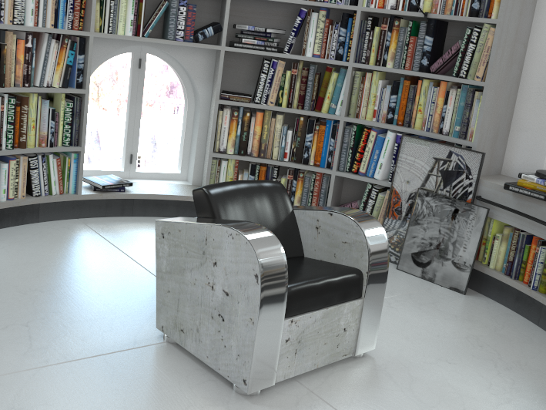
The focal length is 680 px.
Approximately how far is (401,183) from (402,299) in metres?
0.90

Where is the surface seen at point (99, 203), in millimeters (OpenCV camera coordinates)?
(-1221, -12, 4748)

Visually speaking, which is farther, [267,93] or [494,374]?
[267,93]

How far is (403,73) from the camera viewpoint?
4583 mm

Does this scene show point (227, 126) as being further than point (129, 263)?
Yes

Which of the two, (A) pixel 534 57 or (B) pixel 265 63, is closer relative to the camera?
(A) pixel 534 57

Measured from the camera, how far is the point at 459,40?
441 cm

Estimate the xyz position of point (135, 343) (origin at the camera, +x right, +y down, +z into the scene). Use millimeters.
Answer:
(-621, 622, 3074)

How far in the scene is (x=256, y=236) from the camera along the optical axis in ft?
8.87

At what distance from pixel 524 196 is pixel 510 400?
1.40 meters

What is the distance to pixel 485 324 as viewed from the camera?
3893 millimetres

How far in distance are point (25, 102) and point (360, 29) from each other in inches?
90.4

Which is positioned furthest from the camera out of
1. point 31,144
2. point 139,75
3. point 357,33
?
point 139,75

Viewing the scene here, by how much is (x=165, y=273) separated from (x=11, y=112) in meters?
1.78

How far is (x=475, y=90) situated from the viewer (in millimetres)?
4378

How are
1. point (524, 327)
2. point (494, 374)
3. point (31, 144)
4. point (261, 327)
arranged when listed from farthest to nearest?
point (31, 144)
point (524, 327)
point (494, 374)
point (261, 327)

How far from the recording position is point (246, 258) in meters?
2.67

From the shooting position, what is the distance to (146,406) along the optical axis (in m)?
2.61

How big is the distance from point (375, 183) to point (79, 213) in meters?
2.07

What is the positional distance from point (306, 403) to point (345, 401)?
0.57 ft

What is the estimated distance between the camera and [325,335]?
3.01 meters

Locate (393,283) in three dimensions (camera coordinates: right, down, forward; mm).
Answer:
(740, 486, 4320)

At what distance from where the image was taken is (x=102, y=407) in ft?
8.38
